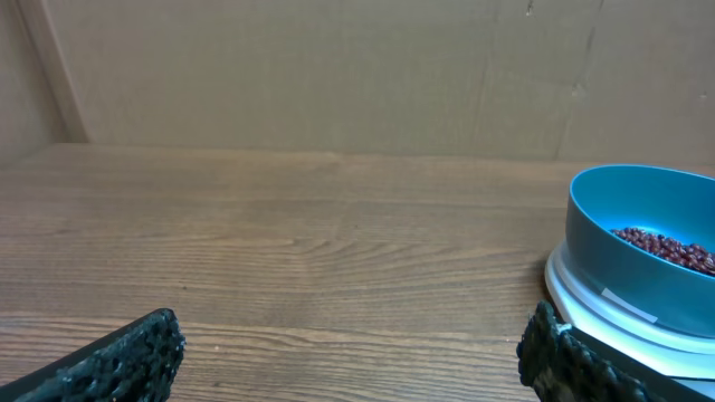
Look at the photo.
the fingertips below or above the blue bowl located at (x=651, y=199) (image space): below
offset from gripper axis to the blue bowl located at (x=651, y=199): right by 11 inches and down by 3 inches
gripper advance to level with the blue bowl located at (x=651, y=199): 9 inches
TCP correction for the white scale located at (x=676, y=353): right by 9 inches and down by 5 inches
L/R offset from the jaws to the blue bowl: right by 11 inches
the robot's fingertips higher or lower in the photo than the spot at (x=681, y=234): lower
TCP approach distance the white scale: 4 inches
